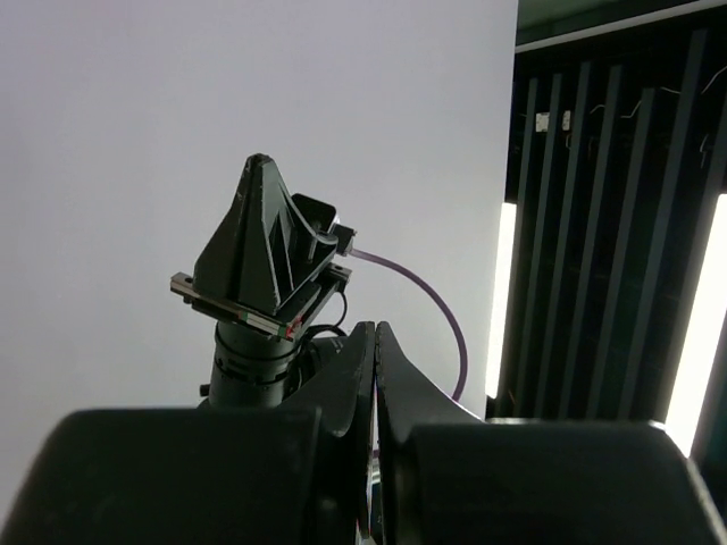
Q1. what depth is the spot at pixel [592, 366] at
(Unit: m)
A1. Around 3.080 metres.

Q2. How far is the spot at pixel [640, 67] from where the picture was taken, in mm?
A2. The spot at pixel [640, 67] sits about 2163 millimetres away.

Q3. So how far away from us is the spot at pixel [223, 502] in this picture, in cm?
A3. Its depth is about 3.0 centimetres.

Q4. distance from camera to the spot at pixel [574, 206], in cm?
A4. 272.7 centimetres or so.

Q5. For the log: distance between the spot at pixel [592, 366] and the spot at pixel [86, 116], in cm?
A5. Straight line: 327.8 centimetres.

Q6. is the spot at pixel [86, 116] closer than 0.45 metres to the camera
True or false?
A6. False.

